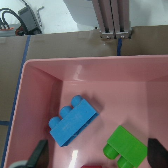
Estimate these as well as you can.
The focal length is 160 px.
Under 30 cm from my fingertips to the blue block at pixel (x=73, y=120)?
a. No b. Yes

b

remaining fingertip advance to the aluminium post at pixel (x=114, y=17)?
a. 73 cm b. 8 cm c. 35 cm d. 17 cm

d

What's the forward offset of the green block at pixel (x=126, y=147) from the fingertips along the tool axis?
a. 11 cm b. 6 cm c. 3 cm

a

